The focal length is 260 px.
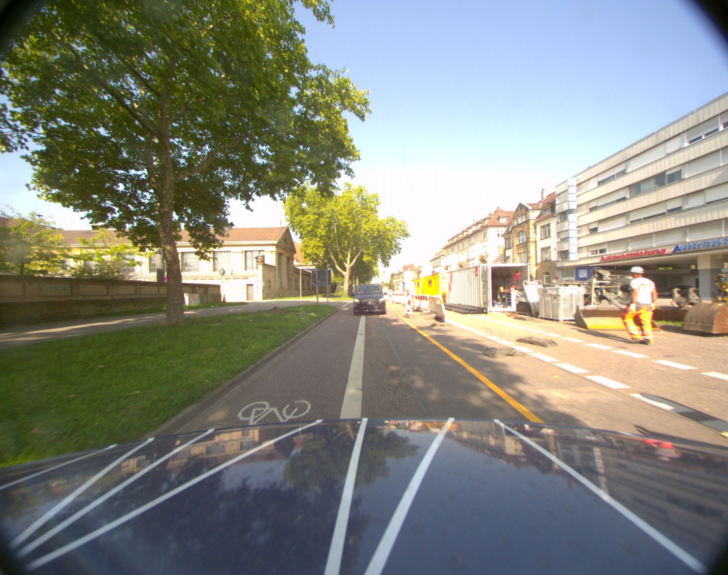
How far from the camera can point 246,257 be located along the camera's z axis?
117ft

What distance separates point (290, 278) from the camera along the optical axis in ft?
141

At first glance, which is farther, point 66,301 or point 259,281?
point 259,281

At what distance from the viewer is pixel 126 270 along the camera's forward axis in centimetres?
1922

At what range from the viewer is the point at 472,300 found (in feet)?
49.7

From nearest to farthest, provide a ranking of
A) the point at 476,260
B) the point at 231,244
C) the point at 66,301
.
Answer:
1. the point at 66,301
2. the point at 231,244
3. the point at 476,260

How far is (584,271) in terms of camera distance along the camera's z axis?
32813mm

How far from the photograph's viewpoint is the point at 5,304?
28.9 feet

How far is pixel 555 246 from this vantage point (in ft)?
124

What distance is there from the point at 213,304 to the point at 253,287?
12.4 m

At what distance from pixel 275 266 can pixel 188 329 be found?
89.2 feet

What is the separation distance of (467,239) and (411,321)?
65.4m

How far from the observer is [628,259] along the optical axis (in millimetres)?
27191

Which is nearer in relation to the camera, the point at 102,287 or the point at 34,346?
the point at 34,346

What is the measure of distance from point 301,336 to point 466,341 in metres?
5.21

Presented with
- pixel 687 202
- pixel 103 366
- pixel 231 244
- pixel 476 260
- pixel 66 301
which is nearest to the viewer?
pixel 103 366

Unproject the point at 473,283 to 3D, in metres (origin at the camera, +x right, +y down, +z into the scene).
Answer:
(6.30, -0.41, 14.87)

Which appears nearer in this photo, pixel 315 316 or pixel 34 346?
pixel 34 346

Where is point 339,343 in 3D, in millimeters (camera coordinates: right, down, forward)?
(-782, 1643, 7852)

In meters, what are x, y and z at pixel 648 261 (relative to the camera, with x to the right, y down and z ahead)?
(28.96, -2.92, 26.12)

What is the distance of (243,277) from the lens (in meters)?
31.2

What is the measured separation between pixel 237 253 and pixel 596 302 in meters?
37.3

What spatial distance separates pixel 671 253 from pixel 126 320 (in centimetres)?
4062
